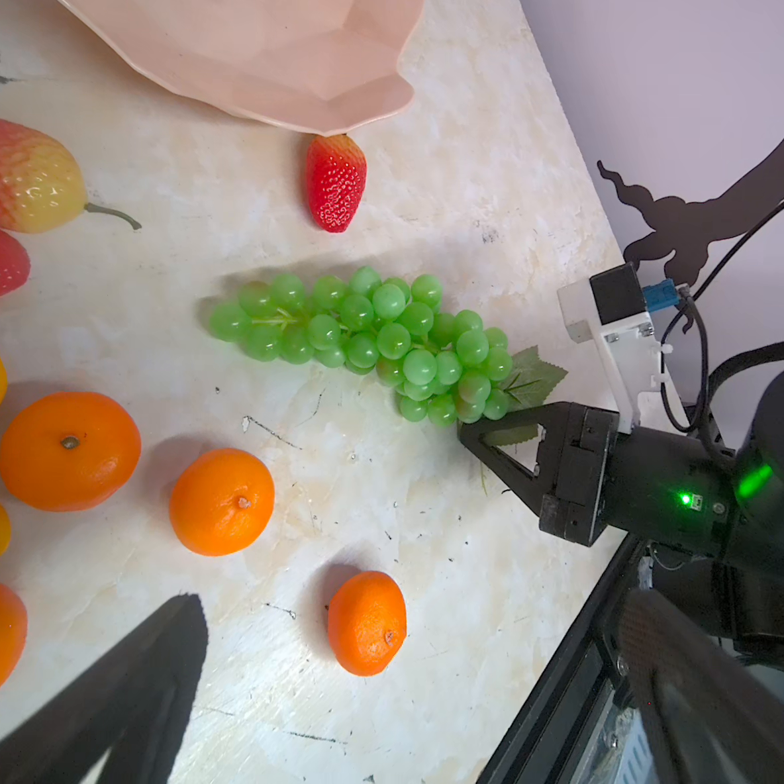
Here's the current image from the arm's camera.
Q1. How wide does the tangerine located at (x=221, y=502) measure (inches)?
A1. About 1.6 inches.

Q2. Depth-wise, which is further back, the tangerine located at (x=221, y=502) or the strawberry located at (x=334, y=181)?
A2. The farther one is the strawberry.

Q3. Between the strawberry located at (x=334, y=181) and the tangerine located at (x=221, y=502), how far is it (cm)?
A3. They're about 18.3 centimeters apart.

